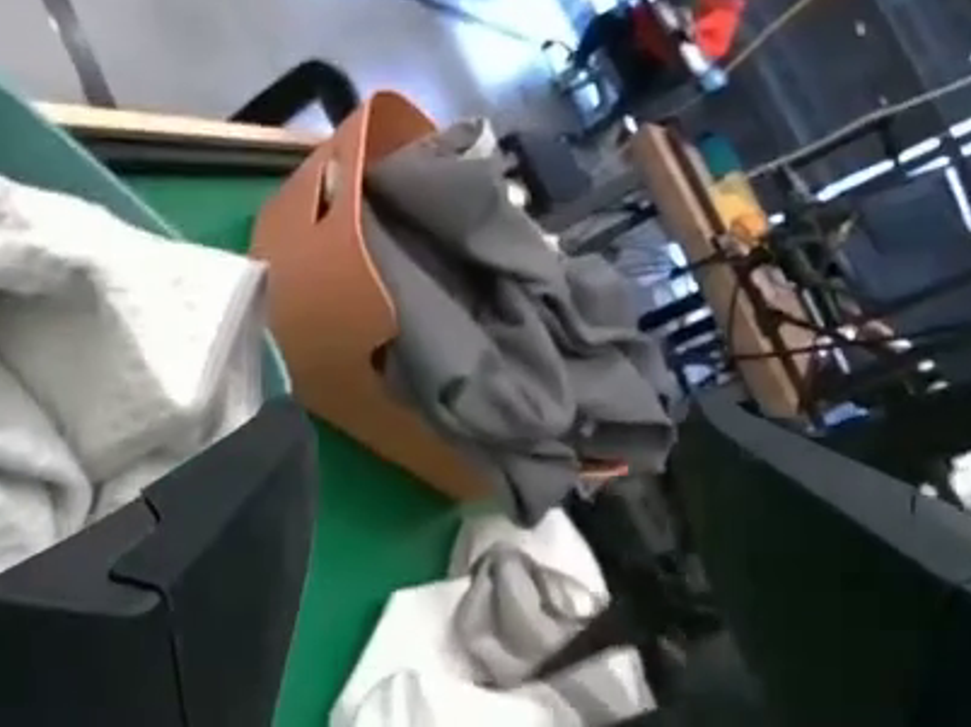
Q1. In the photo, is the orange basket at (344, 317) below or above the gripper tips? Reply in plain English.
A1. In the photo, the orange basket at (344, 317) is above the gripper tips.

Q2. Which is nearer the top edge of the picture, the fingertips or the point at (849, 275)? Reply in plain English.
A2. The point at (849, 275) is closer to the top edge than the fingertips.

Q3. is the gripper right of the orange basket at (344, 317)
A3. yes

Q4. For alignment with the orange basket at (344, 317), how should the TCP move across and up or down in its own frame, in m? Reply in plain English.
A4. The in-plane displacement from the gripper axis to the orange basket at (344, 317) amounts to 0.051 m left and 0.089 m down.

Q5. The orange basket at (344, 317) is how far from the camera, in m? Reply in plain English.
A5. From the viewpoint of this photo, the orange basket at (344, 317) is 0.399 m away.

